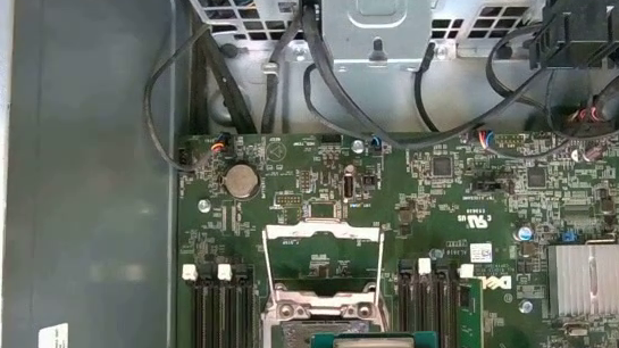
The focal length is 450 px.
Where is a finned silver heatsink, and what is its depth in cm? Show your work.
Pixel: (587, 279)
Edge pixels: (589, 245), (591, 316)
Apparent size = sqrt((591 - 589)**2 + (316 - 245)**2) = 71 px
True size ~ 4.1 cm
Distance = focal length * true size / apparent size = 450 * 4.1 / 71 = 26.0 cm
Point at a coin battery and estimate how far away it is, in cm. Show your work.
Pixel: (240, 181)
Edge pixels: (229, 169), (255, 195)
Apparent size = sqrt((255 - 229)**2 + (195 - 169)**2) = 37 px
True size ~ 2.2 cm
Distance = focal length * true size / apparent size = 450 * 2.2 / 37 = 26.8 cm
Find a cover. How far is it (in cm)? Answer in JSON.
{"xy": [323, 229], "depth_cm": 26.7}
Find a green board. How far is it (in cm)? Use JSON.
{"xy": [500, 188], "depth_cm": 26.6}
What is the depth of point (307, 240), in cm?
27.4
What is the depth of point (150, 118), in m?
0.239
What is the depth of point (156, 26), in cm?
25.3
